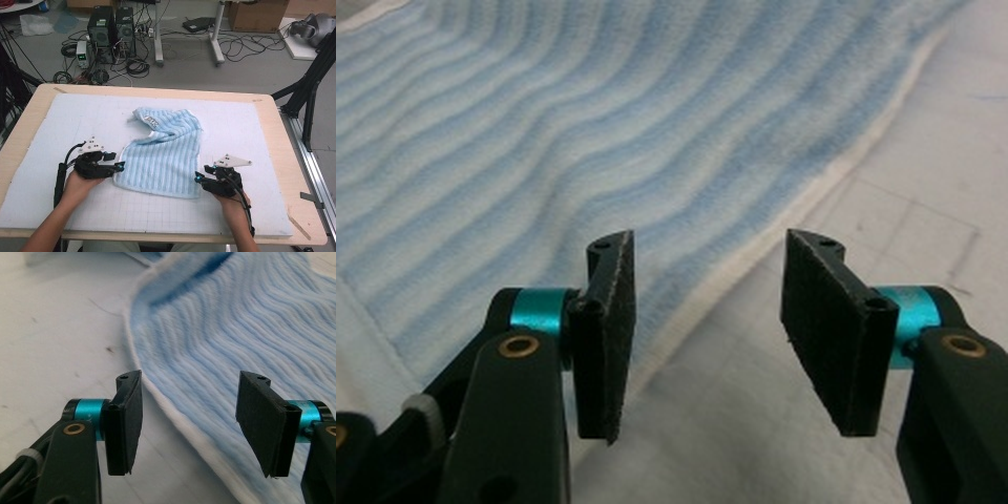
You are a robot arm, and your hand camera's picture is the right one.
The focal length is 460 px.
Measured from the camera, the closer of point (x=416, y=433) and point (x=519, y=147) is point (x=416, y=433).
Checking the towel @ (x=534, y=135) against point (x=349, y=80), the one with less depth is the towel @ (x=534, y=135).
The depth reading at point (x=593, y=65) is 201 millimeters.
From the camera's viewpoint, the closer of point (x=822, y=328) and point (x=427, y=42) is point (x=822, y=328).
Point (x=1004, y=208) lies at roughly 144 millimeters from the camera.
